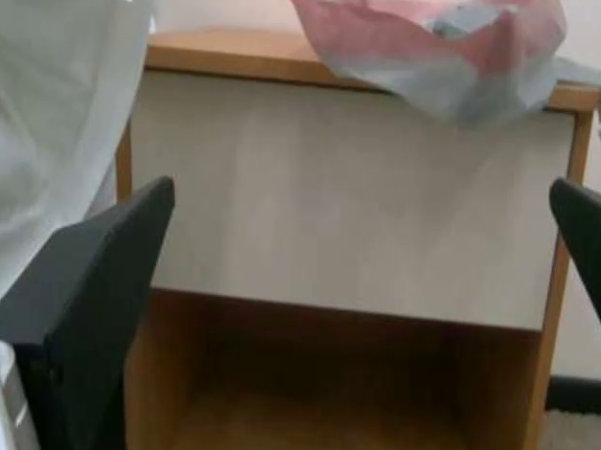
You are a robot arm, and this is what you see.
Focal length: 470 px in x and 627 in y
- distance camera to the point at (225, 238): 0.416 m
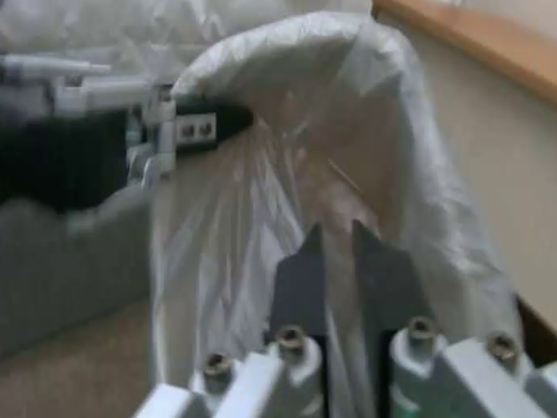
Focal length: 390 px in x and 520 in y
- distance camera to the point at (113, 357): 0.595 m
